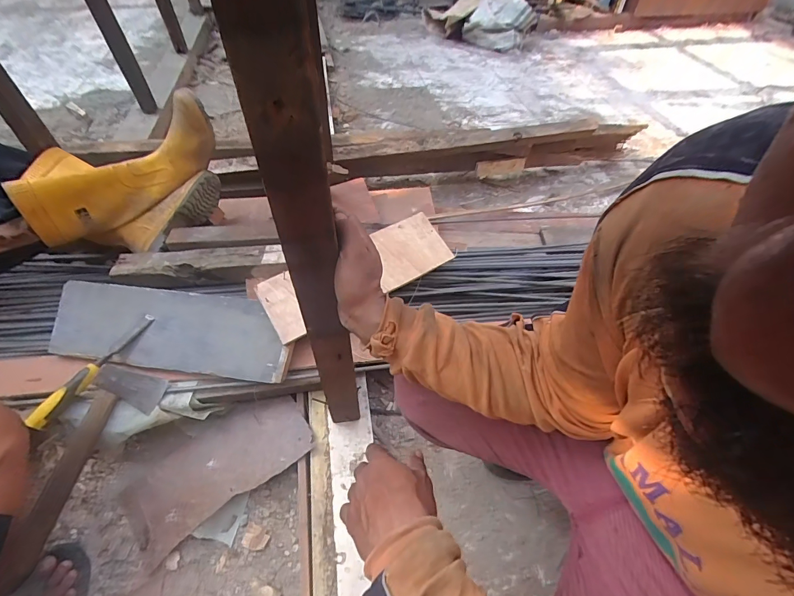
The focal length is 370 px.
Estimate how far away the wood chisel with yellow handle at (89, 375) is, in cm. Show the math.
Opposite edges: (29, 428), (149, 315)
Physical span ≈ 29.7 cm
Span in the image = √((149 - 29)² + (428 - 315)²) = 165 px
Depth = focal length × physical span / span in the image = 370 × 29.7 / 165 = 66.6 cm
